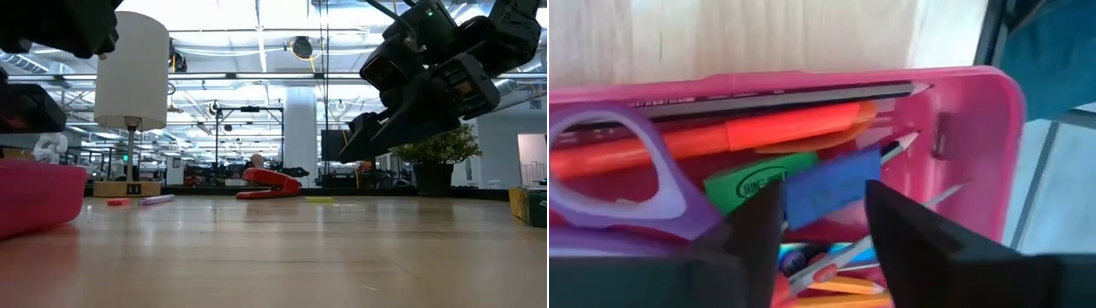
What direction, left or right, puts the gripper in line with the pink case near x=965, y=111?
right
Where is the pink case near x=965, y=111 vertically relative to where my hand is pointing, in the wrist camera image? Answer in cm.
2.0 up
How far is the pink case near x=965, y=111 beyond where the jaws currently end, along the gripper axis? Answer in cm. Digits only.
4.4
